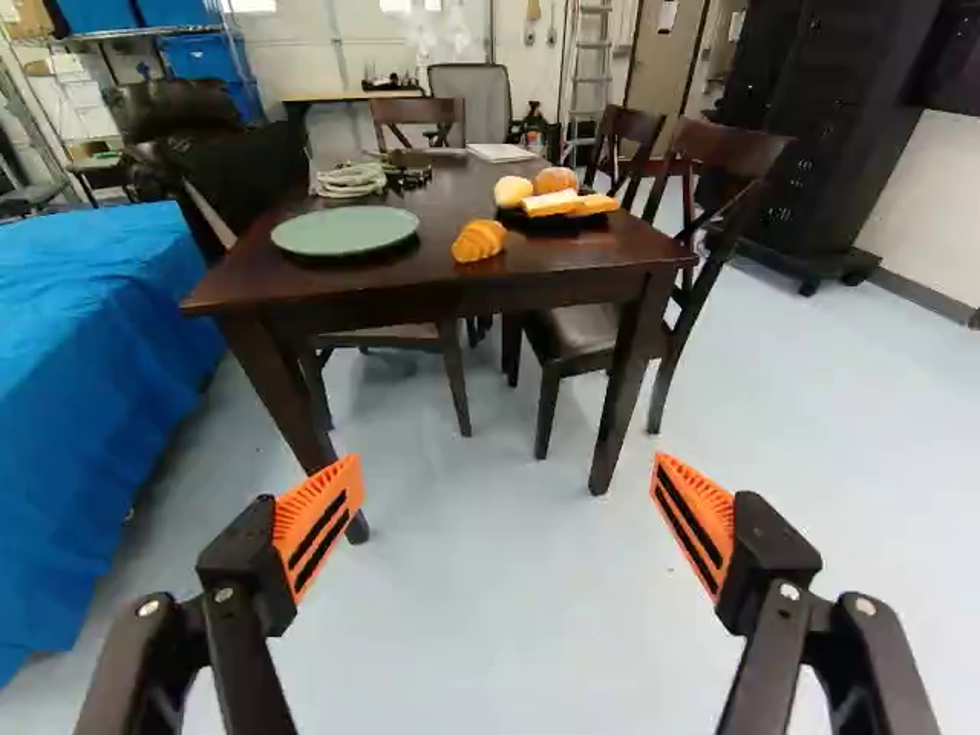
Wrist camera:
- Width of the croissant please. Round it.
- 7 centimeters
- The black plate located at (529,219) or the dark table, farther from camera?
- the black plate
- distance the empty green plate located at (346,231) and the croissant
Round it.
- 27 centimeters
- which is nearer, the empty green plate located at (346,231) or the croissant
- the croissant
